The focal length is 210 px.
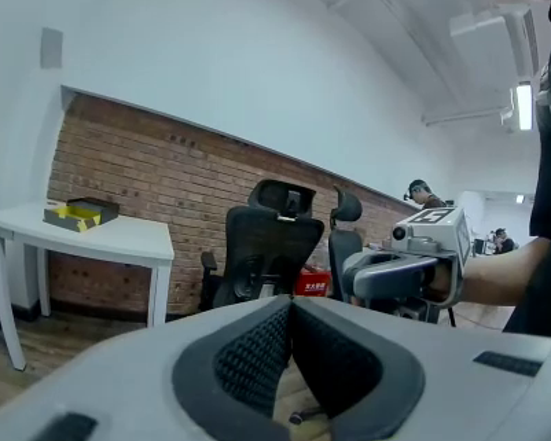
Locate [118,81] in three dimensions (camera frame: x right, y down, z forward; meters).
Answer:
(-0.920, -0.764, 0.886)

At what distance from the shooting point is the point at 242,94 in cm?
125.0

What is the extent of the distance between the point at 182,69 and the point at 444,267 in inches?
59.30

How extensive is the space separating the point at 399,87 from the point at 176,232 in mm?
2979

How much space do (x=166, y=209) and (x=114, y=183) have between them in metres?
0.374

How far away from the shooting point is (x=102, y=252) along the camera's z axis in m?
0.679

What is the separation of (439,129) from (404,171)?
1565 mm

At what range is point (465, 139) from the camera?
9.505 ft

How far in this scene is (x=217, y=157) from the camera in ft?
4.602

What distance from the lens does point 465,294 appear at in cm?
21.5

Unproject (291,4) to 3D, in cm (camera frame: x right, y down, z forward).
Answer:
(11.2, -185.5, 124.1)

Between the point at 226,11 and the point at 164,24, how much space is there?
0.460 meters

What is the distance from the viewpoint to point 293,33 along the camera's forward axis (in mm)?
1314

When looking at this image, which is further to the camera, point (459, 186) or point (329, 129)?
point (459, 186)

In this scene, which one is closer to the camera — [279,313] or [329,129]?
[279,313]

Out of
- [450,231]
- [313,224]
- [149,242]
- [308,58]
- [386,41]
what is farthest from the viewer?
[386,41]

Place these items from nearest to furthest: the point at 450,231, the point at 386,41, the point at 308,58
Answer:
the point at 450,231 < the point at 308,58 < the point at 386,41

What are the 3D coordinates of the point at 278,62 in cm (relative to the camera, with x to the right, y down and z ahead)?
(0.6, -119.8, 131.6)

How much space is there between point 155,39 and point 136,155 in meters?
0.750

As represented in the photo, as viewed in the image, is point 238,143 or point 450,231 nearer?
point 450,231

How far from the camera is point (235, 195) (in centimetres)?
151.8

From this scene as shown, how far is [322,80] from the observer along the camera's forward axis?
1534 mm

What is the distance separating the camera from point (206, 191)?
141.6 cm
